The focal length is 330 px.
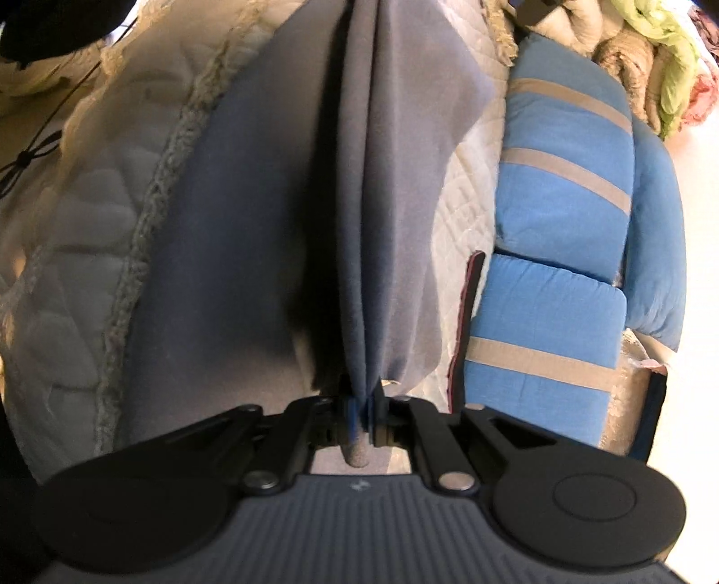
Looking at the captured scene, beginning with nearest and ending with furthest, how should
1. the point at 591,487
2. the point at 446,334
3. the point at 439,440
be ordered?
the point at 591,487
the point at 439,440
the point at 446,334

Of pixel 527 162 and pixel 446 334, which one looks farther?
pixel 527 162

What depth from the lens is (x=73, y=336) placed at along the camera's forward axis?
0.099 meters

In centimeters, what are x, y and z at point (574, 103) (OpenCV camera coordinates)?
(47.6, -44.1, 52.1)

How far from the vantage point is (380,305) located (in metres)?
0.120

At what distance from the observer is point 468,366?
1.818ft

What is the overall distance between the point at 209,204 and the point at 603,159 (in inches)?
29.72

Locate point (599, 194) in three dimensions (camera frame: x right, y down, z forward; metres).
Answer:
(0.495, -0.223, 0.527)

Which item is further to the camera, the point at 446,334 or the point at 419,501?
the point at 446,334

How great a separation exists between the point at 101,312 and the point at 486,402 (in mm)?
558

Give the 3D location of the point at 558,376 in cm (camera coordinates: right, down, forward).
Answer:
(35.7, 12.9, 50.7)

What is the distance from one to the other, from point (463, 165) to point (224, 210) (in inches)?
13.43

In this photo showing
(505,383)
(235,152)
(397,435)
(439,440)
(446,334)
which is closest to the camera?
(439,440)

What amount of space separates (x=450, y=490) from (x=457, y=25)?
0.488 m

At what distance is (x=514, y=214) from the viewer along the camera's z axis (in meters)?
0.563

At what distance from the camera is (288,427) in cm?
7.7

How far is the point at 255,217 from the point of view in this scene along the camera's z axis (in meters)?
0.127

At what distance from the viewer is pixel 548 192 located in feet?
1.793

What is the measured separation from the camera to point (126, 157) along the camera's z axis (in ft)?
0.332

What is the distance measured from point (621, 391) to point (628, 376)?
0.037 meters

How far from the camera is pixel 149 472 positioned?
5.1 cm

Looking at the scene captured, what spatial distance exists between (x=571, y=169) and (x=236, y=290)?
682 mm

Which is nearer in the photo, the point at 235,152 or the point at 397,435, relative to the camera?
the point at 397,435
